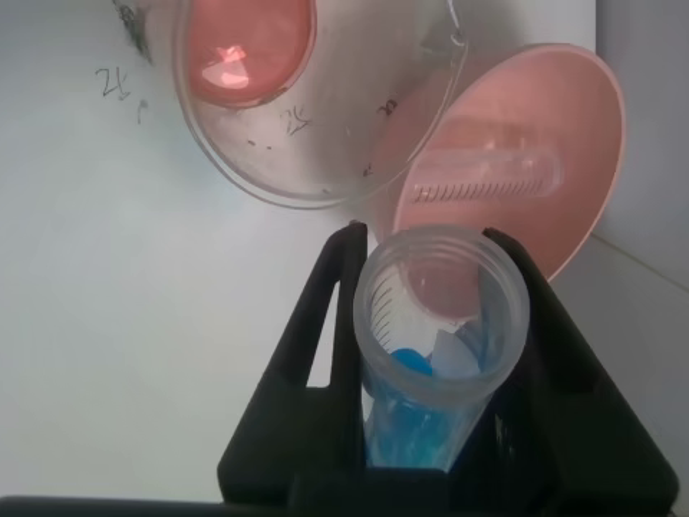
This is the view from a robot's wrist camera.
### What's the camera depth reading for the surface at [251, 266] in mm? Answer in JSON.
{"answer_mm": 266}

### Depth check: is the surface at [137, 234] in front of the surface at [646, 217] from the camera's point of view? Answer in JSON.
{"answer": true}

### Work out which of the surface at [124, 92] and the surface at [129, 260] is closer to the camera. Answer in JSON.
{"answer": "surface at [124, 92]"}

